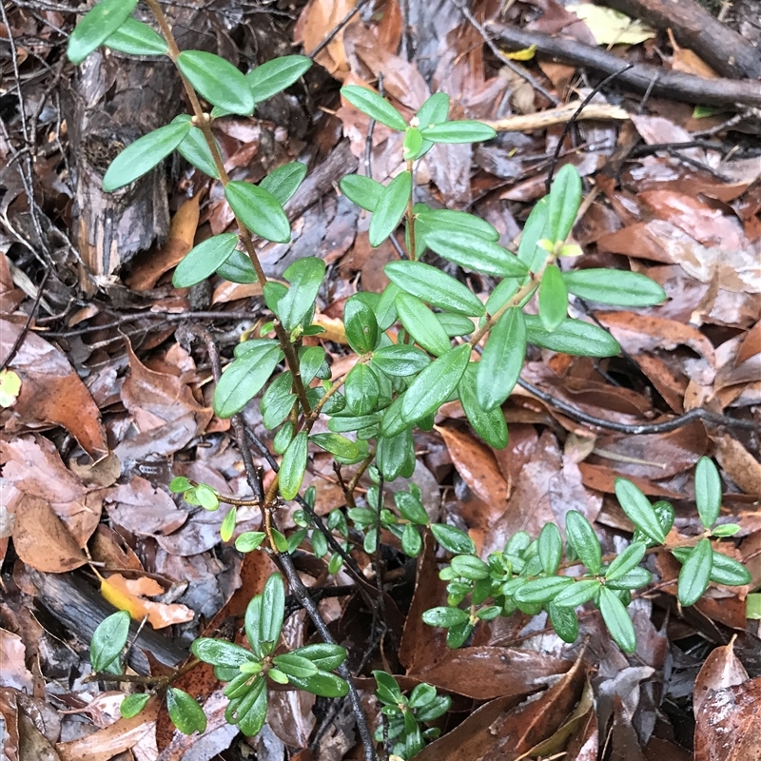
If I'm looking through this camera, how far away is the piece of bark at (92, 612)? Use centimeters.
~45.5 cm
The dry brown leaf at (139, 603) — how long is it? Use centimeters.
~5.5 cm
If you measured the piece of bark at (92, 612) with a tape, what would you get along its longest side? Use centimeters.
~9.6 cm
